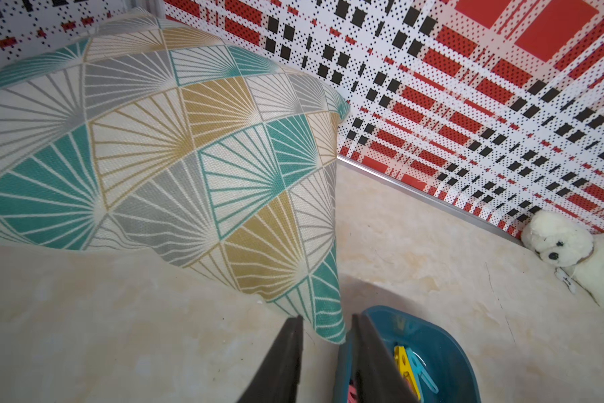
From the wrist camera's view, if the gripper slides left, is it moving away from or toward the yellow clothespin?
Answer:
Away from
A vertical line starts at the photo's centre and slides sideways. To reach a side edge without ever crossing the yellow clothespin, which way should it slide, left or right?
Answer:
Left
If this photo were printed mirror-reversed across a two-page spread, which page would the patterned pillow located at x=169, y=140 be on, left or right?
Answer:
Right
